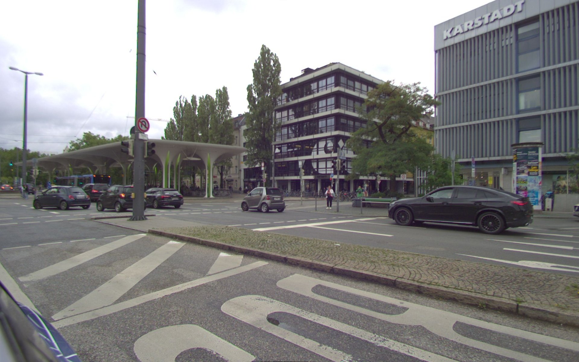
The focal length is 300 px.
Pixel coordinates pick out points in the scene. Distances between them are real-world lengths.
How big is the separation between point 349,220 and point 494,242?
6.48 metres

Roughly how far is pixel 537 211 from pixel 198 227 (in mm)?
10661

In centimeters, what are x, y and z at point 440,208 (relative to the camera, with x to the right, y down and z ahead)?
(561, 99, 1086)

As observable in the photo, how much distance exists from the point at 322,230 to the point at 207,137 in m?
71.7

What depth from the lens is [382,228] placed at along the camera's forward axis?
1104 centimetres

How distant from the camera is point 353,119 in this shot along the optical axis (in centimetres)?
5366

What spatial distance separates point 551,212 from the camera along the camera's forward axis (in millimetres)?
8978

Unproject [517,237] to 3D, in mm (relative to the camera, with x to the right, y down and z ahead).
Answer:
(6838, 1658, 8850)

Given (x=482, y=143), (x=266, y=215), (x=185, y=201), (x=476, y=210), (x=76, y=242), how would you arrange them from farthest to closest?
(x=482, y=143), (x=185, y=201), (x=266, y=215), (x=476, y=210), (x=76, y=242)

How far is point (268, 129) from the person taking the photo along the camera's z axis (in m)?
55.6

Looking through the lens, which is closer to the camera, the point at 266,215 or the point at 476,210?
the point at 476,210

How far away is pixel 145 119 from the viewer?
12268 mm

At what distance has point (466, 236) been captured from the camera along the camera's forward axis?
9218mm

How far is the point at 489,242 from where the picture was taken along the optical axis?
804 cm

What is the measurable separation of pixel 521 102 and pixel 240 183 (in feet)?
188

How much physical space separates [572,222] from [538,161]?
198 inches

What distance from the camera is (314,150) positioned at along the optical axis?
180 ft

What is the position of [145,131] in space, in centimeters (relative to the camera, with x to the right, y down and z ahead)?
(-568, -192, 1226)

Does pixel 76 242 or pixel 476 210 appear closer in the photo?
pixel 76 242

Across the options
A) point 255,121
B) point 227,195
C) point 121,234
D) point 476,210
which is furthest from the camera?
point 255,121

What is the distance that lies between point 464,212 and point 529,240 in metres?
1.97

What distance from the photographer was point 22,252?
21.7ft

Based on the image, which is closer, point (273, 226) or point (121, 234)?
point (121, 234)
